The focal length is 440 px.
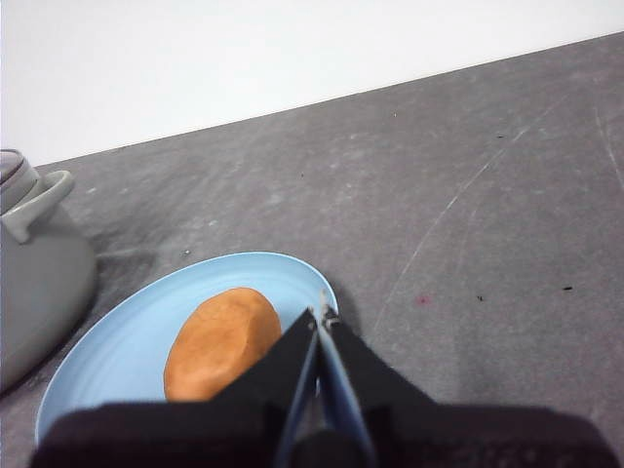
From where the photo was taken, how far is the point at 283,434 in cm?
7.3

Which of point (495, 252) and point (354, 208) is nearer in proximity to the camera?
point (495, 252)

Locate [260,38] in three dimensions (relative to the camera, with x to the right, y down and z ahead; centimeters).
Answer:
(-9.8, -32.2, 73.1)

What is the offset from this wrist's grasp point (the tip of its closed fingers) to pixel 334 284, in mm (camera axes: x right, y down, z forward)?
(12, 14, 209)

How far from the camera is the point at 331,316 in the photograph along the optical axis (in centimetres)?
12.5

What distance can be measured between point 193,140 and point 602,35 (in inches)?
26.13

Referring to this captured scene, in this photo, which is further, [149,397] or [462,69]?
[462,69]

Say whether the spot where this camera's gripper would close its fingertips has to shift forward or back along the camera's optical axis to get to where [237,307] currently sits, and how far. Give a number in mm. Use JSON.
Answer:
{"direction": "forward", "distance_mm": 125}

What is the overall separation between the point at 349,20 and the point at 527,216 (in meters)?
0.49

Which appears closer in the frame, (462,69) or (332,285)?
(332,285)

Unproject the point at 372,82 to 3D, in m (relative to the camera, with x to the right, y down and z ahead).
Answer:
(0.089, -0.253, 0.740)

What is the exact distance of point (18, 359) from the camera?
0.32 m

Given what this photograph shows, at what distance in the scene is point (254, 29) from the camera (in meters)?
0.73

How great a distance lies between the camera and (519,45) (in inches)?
26.52

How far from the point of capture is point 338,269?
357 millimetres

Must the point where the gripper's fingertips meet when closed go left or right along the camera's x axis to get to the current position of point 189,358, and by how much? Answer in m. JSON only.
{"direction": "left", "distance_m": 0.068}

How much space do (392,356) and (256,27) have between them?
0.63 meters

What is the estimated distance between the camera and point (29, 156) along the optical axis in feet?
2.98

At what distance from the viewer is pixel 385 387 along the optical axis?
0.276 feet

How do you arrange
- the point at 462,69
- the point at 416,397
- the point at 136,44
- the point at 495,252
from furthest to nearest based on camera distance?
1. the point at 136,44
2. the point at 462,69
3. the point at 495,252
4. the point at 416,397

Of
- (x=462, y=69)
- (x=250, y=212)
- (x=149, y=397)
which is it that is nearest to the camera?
(x=149, y=397)

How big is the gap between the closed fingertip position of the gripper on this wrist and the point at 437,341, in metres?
0.16

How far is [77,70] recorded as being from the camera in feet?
2.63

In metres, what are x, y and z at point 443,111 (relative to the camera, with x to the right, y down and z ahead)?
(0.160, -0.158, 0.573)

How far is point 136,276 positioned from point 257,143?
1.012 ft

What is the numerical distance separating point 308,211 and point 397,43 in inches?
15.71

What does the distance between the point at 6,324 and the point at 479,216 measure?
363 mm
